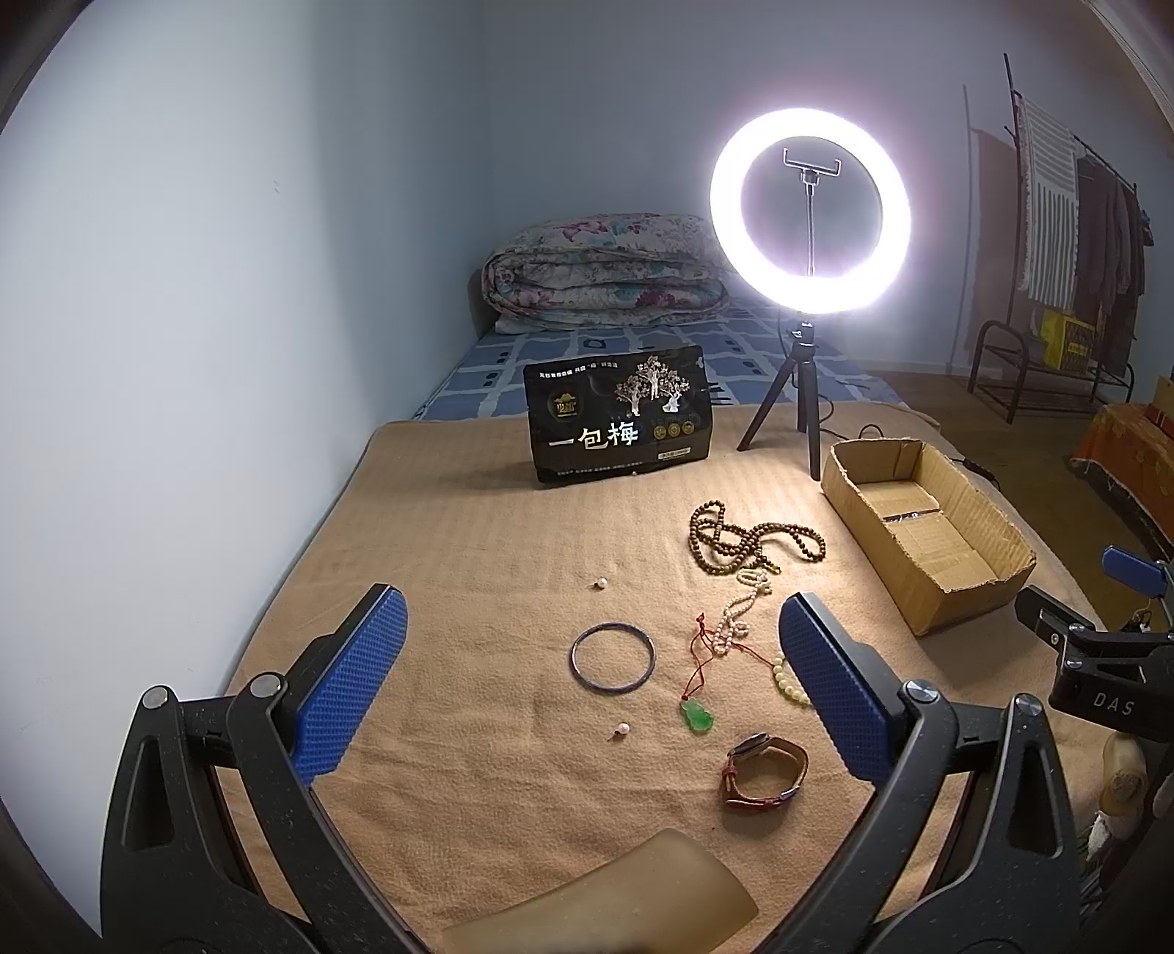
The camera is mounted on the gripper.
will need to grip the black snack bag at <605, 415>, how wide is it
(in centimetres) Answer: Approximately 15.1 centimetres
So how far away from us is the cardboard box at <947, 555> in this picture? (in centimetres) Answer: Approximately 38.3 centimetres
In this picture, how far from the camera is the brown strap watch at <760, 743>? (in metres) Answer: Approximately 0.250 metres
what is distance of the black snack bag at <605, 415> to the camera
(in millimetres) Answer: Approximately 556 millimetres
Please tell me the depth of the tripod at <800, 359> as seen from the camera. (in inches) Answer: Approximately 21.2 inches
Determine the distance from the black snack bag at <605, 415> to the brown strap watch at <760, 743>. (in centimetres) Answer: Approximately 40.8 centimetres
